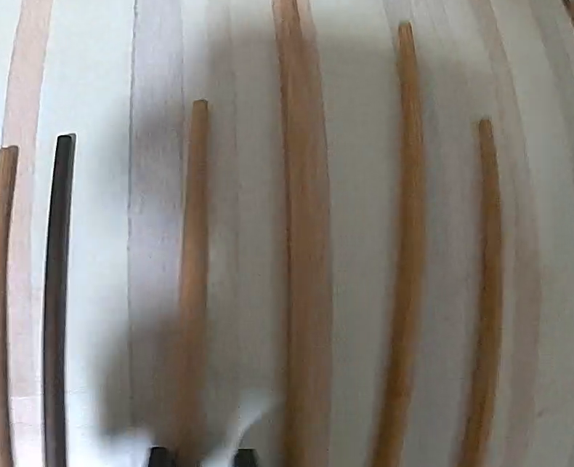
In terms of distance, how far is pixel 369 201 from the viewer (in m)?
0.12

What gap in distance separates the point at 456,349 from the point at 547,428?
49 mm

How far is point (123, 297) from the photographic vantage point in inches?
4.14

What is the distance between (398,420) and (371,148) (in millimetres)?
74

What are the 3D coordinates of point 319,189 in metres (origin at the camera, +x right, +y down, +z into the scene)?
(0.009, -0.012, 0.117)

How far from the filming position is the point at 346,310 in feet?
0.38

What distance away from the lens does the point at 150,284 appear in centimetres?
10.7

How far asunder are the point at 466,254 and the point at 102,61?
0.374 ft

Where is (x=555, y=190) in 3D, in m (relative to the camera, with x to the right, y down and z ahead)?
(0.091, -0.020, 0.131)

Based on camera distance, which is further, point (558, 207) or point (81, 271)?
point (558, 207)

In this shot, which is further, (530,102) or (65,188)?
(530,102)

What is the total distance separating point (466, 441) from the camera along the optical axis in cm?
11.7

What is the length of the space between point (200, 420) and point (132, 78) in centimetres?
9.3

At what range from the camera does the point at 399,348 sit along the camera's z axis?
0.12 m

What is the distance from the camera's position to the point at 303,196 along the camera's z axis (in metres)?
0.12

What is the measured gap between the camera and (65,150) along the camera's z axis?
10.6 cm

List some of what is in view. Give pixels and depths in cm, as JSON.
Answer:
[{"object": "light wooden chopstick", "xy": [193, 262], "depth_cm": 10.9}, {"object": "mat", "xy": [102, 73], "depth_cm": 11.0}]
